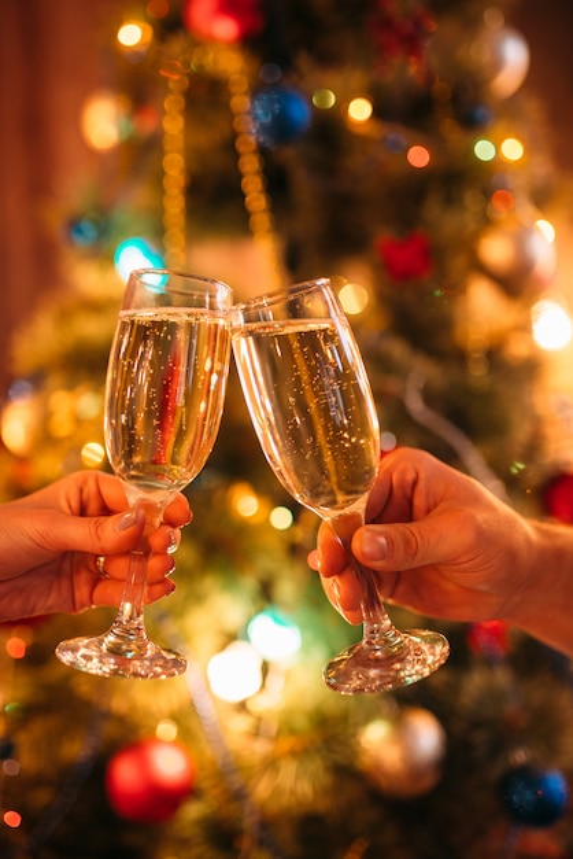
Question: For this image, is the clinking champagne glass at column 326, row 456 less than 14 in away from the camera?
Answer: no

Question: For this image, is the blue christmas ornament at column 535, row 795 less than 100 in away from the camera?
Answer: yes

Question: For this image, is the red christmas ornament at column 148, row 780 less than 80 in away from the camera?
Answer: yes

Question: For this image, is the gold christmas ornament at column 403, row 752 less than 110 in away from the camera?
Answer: yes

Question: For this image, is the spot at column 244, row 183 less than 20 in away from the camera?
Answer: no

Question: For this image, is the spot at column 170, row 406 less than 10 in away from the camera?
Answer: no

